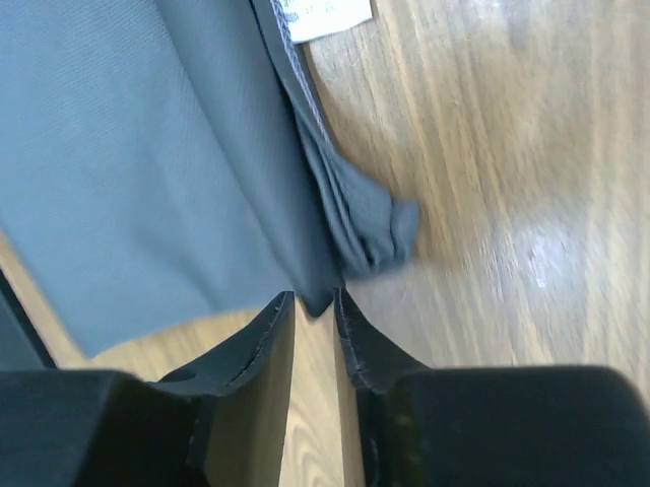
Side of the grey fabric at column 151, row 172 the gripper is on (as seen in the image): right
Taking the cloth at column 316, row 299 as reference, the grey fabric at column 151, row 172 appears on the left side in the photo.
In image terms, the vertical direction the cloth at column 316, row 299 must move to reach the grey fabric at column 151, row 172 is up.
